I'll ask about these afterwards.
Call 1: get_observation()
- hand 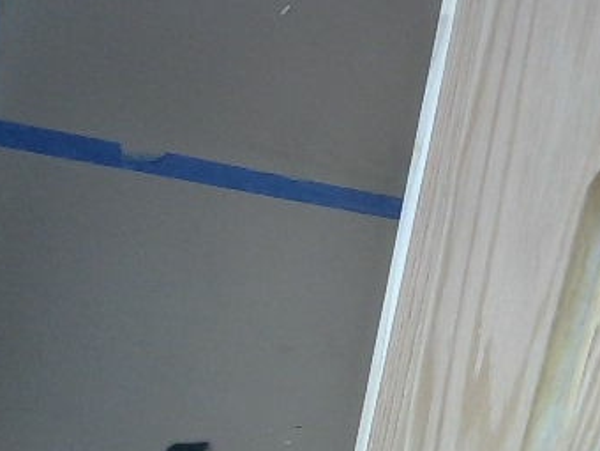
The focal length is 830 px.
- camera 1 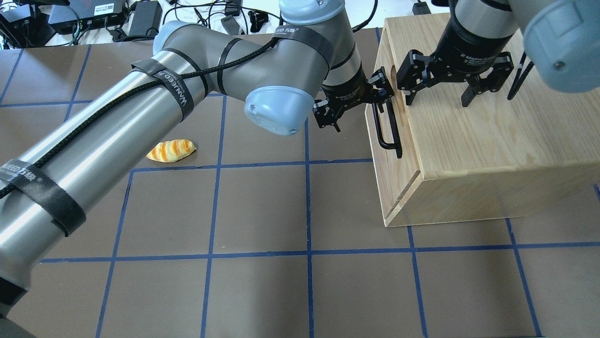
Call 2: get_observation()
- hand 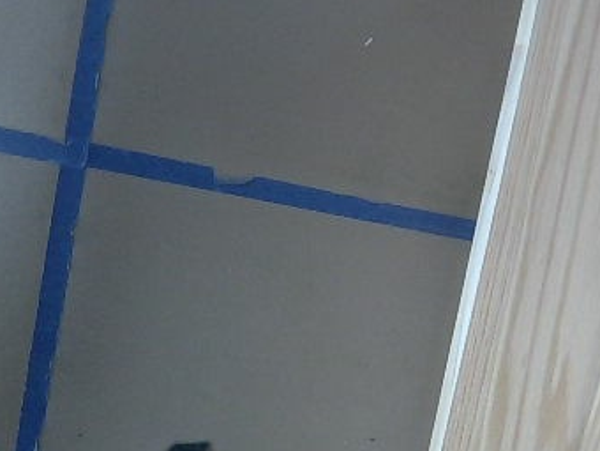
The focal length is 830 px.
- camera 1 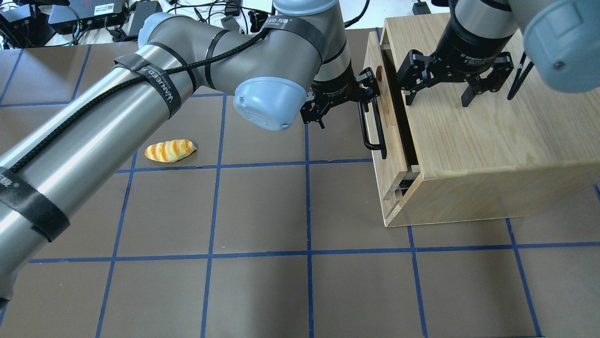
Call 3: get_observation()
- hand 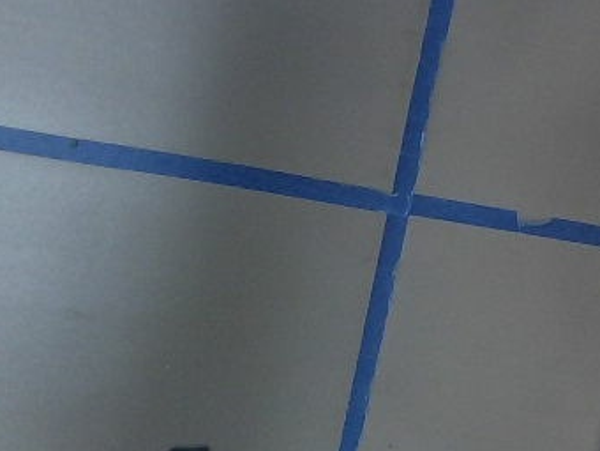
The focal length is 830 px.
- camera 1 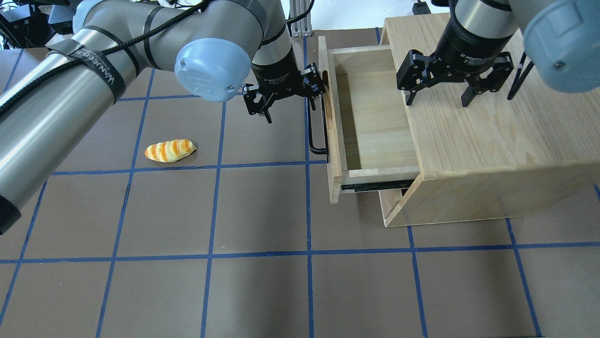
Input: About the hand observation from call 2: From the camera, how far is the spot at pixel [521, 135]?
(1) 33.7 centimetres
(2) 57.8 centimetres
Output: (1)
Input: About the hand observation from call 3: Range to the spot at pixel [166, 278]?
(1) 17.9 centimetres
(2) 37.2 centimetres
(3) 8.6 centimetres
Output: (2)
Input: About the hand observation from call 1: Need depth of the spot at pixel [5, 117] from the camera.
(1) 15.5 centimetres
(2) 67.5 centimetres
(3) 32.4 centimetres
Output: (3)
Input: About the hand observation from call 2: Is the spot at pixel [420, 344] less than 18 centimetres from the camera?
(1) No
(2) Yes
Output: (1)
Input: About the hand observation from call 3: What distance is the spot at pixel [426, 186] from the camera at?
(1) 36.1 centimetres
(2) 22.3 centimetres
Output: (1)
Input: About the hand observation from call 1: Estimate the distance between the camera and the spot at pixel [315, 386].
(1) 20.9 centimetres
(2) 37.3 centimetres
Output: (2)
